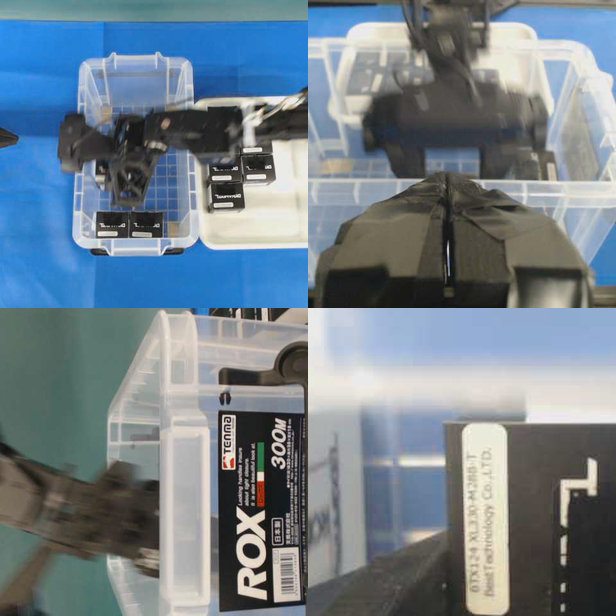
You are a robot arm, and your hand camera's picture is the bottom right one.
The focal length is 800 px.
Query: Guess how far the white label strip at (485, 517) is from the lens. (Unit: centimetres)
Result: Estimated at 13.9 cm.
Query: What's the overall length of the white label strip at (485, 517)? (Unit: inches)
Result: 1.4 in end to end.
